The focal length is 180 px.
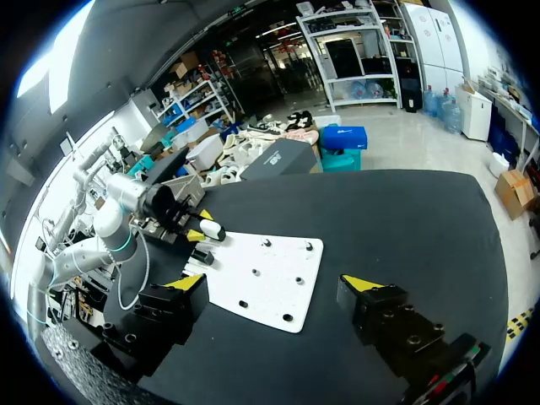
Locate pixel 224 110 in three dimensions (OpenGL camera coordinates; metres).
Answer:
(-0.979, 2.046, -3.062)

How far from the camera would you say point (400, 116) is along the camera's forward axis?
1810 mm

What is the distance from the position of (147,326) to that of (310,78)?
4435 millimetres

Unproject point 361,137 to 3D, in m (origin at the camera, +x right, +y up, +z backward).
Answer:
(0.616, 0.519, -1.063)

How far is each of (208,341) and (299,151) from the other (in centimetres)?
77.4

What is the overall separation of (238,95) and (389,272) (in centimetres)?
407.9

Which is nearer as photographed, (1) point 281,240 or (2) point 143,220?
(1) point 281,240

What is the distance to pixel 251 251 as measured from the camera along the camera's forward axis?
0.334 metres

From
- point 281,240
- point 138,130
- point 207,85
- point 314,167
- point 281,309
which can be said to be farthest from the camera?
point 138,130

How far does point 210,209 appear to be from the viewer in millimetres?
510

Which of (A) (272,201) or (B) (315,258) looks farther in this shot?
(A) (272,201)

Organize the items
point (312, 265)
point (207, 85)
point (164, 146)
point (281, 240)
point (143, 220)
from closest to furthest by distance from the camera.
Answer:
1. point (312, 265)
2. point (281, 240)
3. point (143, 220)
4. point (207, 85)
5. point (164, 146)

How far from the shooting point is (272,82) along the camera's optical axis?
143.96 inches

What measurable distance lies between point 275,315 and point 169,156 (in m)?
1.834

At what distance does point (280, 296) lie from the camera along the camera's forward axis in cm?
25.2

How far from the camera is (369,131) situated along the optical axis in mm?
1808

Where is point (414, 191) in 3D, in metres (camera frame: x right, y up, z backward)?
(0.284, 0.040, -0.274)

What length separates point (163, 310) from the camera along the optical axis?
5.5cm

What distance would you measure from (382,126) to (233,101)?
2.886 metres

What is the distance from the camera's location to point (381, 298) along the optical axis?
63 mm

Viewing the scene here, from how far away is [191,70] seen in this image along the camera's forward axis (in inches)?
97.08

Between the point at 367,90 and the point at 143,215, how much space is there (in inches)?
126.06

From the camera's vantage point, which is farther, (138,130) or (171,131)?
(138,130)
